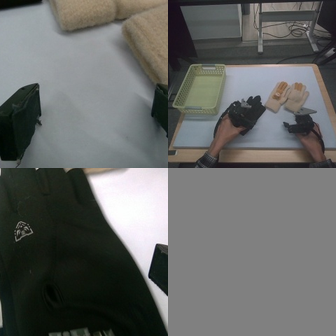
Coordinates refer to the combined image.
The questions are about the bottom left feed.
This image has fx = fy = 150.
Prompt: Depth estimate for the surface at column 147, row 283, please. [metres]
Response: That's 0.125 metres.

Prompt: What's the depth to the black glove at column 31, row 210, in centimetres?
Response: Depth: 13.5 centimetres.

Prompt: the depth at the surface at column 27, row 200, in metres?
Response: The depth is 0.138 metres.

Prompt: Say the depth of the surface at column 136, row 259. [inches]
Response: Approximately 5.6 inches.

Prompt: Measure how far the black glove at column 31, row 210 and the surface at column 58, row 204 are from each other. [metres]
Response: The distance is about 0.026 metres.

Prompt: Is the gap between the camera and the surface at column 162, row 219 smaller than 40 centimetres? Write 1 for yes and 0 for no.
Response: 1

